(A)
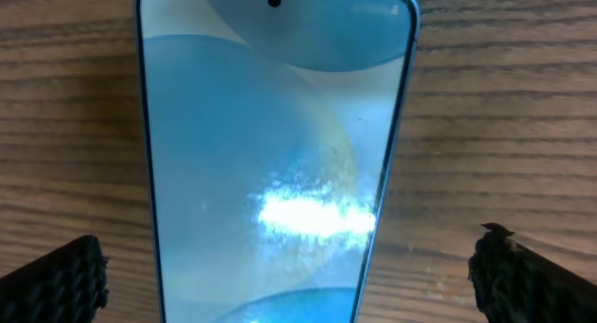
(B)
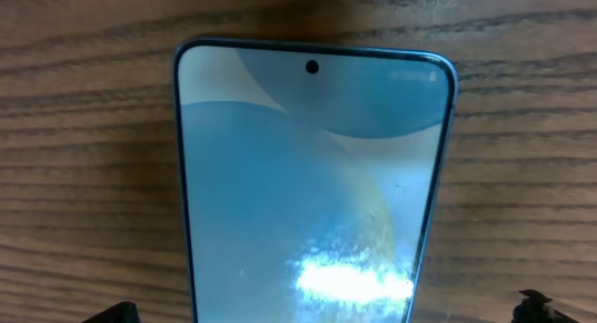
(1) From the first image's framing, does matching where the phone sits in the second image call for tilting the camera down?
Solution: no
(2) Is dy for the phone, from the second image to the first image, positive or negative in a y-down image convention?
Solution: negative
